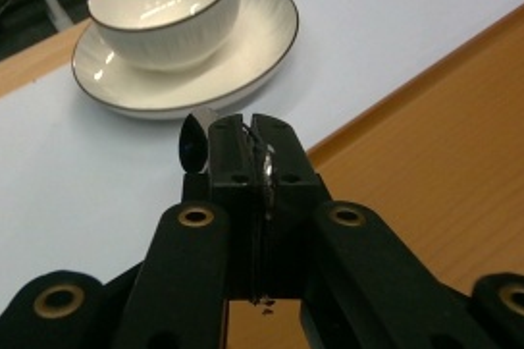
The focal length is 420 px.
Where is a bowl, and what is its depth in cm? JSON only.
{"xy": [164, 0], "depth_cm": 35.4}
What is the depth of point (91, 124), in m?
0.328
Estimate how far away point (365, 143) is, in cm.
26.2
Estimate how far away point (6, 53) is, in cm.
162.1
